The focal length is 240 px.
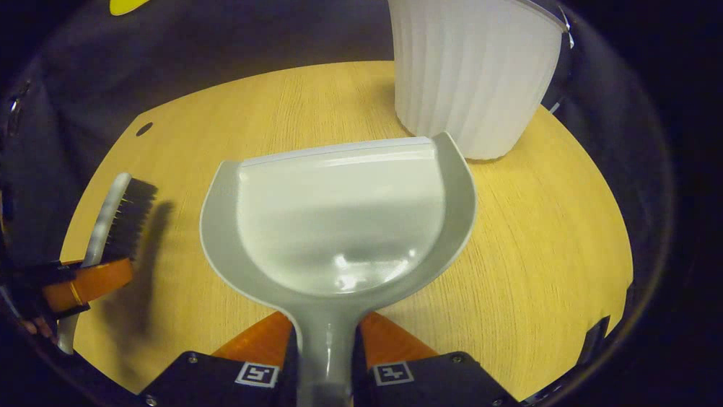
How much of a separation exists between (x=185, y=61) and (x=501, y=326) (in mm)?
712

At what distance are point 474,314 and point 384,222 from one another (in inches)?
5.21

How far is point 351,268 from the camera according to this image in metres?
0.155

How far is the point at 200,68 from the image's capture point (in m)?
0.327

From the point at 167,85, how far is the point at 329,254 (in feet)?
1.898

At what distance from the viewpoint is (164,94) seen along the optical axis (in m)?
0.345

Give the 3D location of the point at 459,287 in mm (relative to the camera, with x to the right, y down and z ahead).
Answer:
(92, 85, 186)

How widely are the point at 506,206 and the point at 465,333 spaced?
0.523ft

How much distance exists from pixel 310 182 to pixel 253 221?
58 mm

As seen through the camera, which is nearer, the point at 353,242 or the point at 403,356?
the point at 403,356

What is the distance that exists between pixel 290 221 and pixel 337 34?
0.436 meters

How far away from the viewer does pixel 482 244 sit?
0.208 meters

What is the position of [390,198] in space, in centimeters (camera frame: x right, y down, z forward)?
(2.2, -0.4, 17.6)

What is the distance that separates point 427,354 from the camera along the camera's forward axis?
0.081 metres

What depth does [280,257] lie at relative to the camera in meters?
0.156

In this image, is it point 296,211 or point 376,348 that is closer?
point 376,348

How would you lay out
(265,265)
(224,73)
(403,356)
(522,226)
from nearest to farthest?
(403,356) → (265,265) → (522,226) → (224,73)

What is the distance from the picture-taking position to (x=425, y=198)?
0.574 feet

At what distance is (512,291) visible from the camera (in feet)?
0.585

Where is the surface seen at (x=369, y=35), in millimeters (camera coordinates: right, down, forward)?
(35, -386, 354)

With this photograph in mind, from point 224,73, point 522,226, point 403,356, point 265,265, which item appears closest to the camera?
point 403,356

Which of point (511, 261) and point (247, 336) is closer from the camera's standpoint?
point (247, 336)

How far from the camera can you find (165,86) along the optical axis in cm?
32.7
